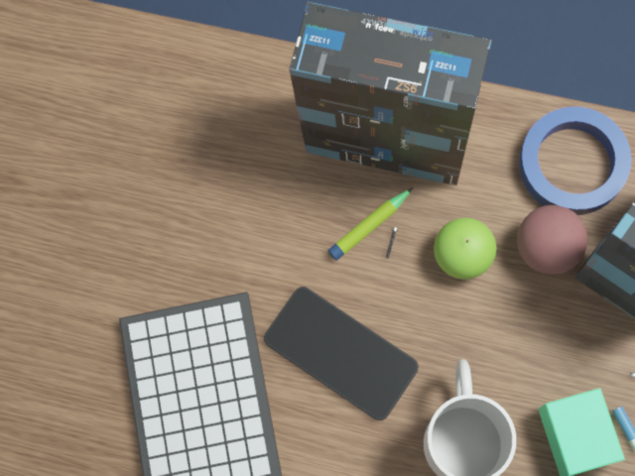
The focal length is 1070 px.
If I'm looking through this camera, how far away is the point at (588, 214), in centimeters? Roughly is fine. Spell it out.
Answer: One hundred seven centimetres.
What's the range from the camera to the mug @ (469, 433), in centimeters? Roughly is fine. Spell it out.
Answer: One hundred two centimetres.
Relative to the camera, is the block @ (580, 432) farther off than the point at (380, 11)?
Answer: No.
Tell me how far into the scene the ball @ (552, 239) sits, measured from the camera. Answer in centimeters. Roughly is fine. Spell it out.
Answer: One hundred centimetres.
Depth to the point at (447, 438), please. Answer in centimeters. Roughly is fine. Spell it out.
Answer: One hundred two centimetres.
Camera-wise, the point at (371, 401) or the point at (475, 55), which is closer?
Answer: The point at (475, 55).
